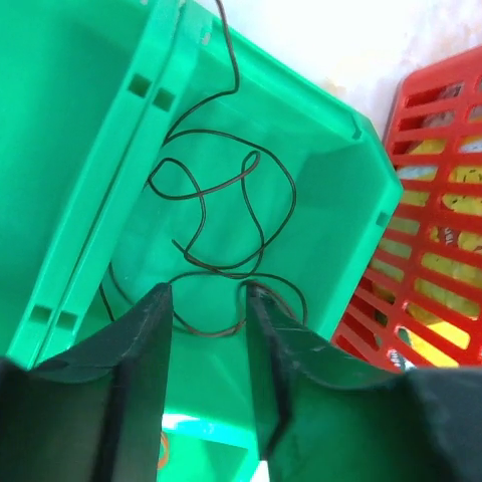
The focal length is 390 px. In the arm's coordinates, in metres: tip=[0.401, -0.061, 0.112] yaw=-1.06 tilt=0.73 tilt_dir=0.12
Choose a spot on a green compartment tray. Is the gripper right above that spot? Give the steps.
Green compartment tray: at (13, 100)
Spot straight below the gripper: (160, 245)
Error right in the picture ≈ -0.072 m
Error up in the picture ≈ 0.078 m
Picture right, in the arm's axes = (cos(yaw), sin(yaw)) = (cos(-1.06), sin(-1.06)) = (0.489, -0.872)
Picture up, in the arm's axes = (-sin(yaw), cos(yaw)) = (0.872, 0.489)
Move = error right * picture right + error up * picture up = -0.072 * (0.489, -0.872) + 0.078 * (0.872, 0.489) = (0.033, 0.101) m
Target = tip + move = (0.401, -0.061) + (0.033, 0.101) = (0.434, 0.040) m
Length of the move = sqrt(0.033^2 + 0.101^2) = 0.106 m
Lined up (within 0.02 m)? 0.106 >= 0.02, so no
